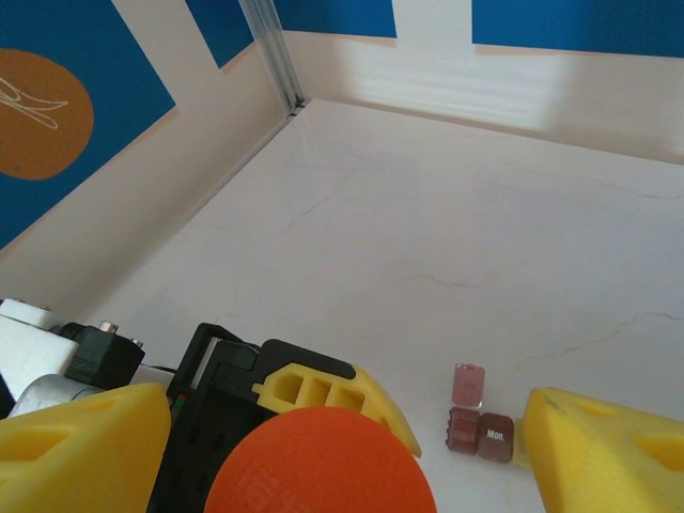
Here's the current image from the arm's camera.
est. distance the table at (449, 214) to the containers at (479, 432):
29.4 centimeters
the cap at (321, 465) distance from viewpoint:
9.0 centimeters
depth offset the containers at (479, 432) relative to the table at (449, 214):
-19.5 centimeters
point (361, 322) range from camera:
50.9 centimeters
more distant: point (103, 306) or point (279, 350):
Point (103, 306)
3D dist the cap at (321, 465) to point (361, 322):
42.1 centimeters
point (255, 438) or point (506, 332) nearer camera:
Point (255, 438)
